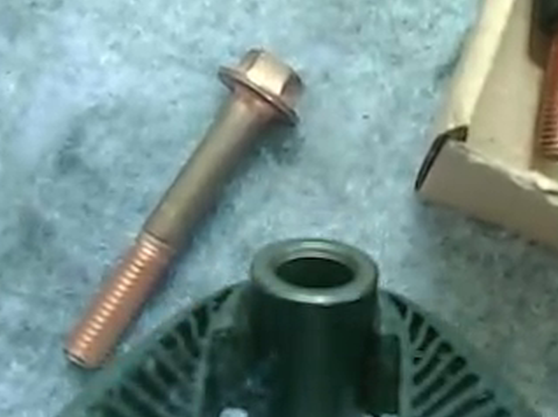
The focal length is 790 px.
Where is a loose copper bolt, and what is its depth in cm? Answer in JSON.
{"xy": [185, 204], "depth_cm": 16.6}
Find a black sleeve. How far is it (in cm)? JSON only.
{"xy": [307, 374], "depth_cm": 11.4}
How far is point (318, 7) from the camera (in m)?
0.186
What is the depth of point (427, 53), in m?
0.185
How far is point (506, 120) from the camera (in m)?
0.180
